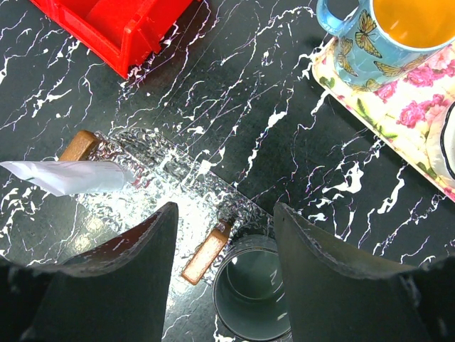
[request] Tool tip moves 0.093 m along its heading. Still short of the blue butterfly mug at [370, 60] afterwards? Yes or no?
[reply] yes
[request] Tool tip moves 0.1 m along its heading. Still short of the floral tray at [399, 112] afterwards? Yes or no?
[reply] yes
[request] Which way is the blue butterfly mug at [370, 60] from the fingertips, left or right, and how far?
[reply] right: 0.142 m
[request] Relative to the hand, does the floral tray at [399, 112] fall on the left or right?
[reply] right
